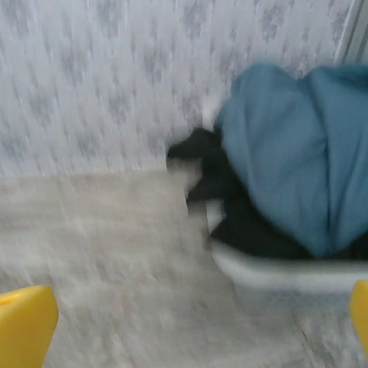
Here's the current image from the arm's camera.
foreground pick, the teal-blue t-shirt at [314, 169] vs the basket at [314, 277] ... basket
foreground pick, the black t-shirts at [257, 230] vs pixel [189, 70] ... black t-shirts at [257, 230]
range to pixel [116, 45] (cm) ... 42.9
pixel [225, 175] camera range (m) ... 0.272
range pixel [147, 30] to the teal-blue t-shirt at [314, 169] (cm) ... 31.3
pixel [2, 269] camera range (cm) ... 34.7
